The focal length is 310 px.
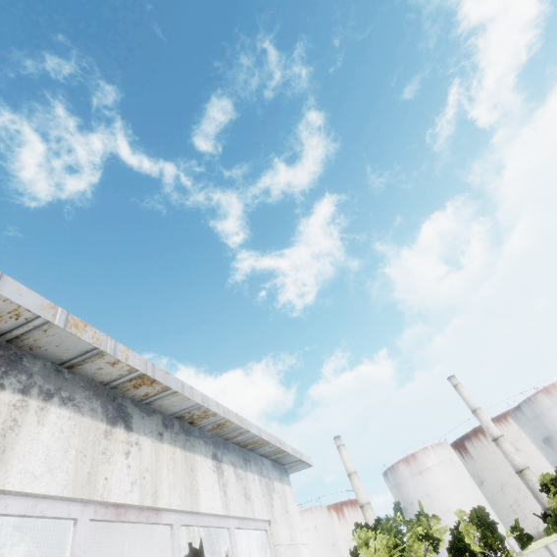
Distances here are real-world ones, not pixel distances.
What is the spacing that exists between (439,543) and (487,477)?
225 ft

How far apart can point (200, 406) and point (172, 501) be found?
0.96 m

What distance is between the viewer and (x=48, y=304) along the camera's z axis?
247 cm

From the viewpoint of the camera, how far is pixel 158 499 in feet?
9.83

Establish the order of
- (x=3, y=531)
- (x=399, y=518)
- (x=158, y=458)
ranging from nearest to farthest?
(x=158, y=458)
(x=3, y=531)
(x=399, y=518)

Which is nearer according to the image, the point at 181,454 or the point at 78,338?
the point at 78,338

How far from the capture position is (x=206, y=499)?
3625 mm

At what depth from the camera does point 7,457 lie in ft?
6.80

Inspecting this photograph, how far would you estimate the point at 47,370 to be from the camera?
2.66 m

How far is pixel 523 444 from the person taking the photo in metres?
72.5

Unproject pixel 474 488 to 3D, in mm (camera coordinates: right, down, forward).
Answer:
(30498, 32867, 46981)

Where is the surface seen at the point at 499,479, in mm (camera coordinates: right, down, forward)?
(53244, 48427, 72368)

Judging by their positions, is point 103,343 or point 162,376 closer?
point 103,343

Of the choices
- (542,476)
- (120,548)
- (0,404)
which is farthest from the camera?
(542,476)

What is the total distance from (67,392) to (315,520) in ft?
211

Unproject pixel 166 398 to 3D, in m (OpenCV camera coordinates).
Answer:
(-1.24, 1.35, 3.52)

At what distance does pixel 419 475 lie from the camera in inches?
1900

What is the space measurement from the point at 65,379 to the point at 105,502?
1.05 meters

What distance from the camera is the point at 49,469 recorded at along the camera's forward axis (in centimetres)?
226

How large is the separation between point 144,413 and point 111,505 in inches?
36.5

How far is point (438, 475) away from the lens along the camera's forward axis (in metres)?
47.5

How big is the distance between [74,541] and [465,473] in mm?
63678

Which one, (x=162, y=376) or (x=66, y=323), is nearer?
(x=66, y=323)
